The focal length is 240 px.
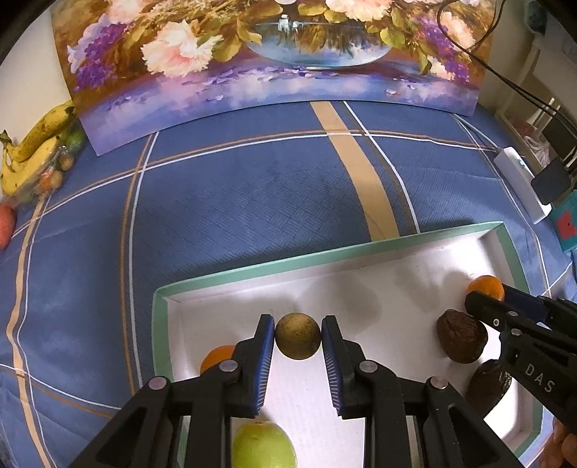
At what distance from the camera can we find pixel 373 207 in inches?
7.14

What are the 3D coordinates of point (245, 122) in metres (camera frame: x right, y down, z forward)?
(-0.047, -0.125, 0.239)

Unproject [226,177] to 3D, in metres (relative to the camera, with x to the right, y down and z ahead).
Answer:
(-0.054, -0.050, 0.198)

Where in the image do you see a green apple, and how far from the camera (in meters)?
[264,453], 0.080 meters

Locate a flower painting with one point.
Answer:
[272, 54]

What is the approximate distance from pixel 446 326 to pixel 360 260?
7.9 centimetres

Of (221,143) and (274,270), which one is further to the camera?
(221,143)

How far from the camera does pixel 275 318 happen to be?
147 mm

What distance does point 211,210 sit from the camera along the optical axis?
182 millimetres

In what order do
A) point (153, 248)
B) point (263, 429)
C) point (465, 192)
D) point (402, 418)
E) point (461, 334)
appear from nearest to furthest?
1. point (402, 418)
2. point (263, 429)
3. point (461, 334)
4. point (153, 248)
5. point (465, 192)

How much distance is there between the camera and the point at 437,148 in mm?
231

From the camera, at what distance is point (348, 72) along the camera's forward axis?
0.767 ft

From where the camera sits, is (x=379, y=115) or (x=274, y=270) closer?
(x=274, y=270)

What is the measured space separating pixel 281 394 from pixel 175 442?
0.298 ft

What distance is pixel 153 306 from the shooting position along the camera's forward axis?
0.12 metres

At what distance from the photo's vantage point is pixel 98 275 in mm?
157

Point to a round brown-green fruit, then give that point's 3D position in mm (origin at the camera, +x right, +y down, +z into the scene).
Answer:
[298, 335], at (5, 51, 110)

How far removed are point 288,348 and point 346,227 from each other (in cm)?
9.9

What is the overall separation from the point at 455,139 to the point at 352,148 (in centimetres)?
17.5

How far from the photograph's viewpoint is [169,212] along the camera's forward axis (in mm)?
182
